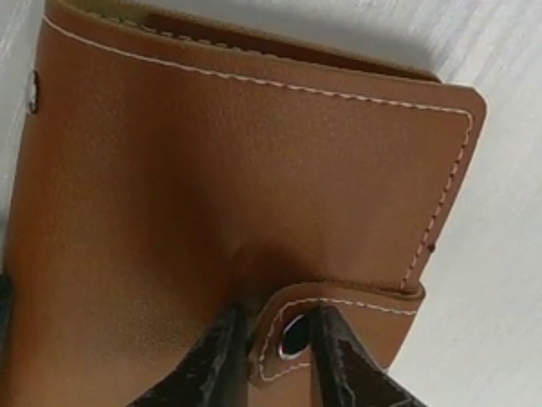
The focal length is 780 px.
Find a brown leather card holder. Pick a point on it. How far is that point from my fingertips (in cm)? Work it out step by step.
Where the fingertips would meet: pixel (273, 320), depth ~ 15.0 cm
Brown leather card holder: pixel (244, 158), depth ~ 13.3 cm
Ahead = object depth - fingertip depth = 13.3 - 15.0 = -1.7 cm
Right of the fingertips ~ -0.5 cm
Down from the fingertips ~ -2.9 cm
Distance = sqrt(ahead**2 + right**2 + down**2) = sqrt((-1.7)**2 + (-0.5)**2 + (-2.9)**2) = 3.4 cm
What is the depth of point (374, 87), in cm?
13.2
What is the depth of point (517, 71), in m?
0.151
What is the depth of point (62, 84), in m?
0.121
